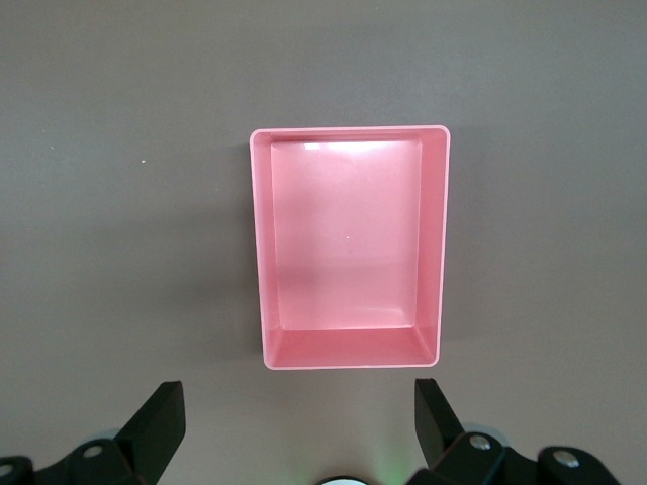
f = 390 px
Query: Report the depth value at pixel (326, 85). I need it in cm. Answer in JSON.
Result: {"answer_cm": 54.3}
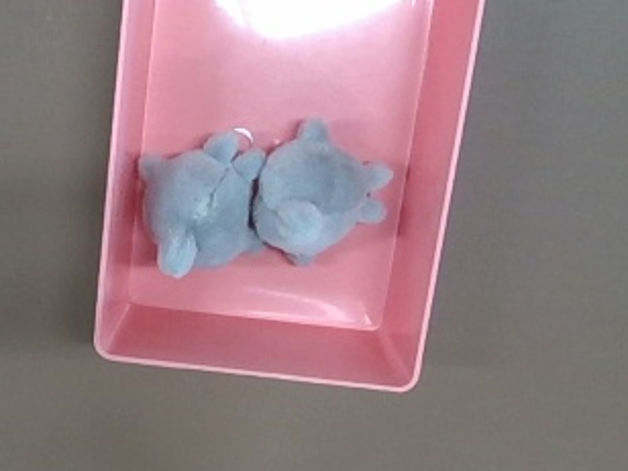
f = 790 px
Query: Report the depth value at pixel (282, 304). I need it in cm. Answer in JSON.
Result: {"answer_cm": 68.0}
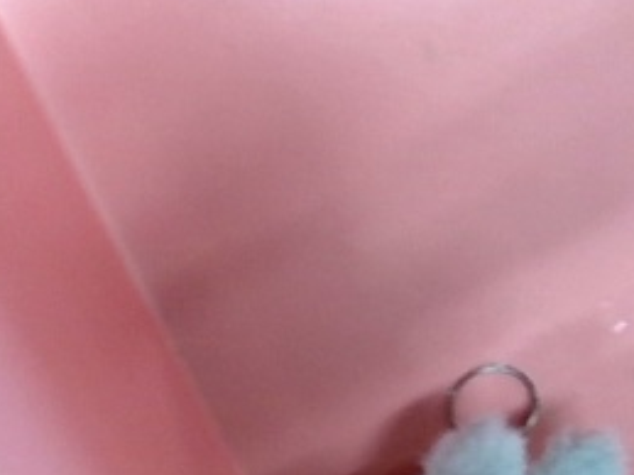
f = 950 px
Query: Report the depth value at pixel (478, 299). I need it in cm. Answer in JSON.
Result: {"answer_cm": 25.0}
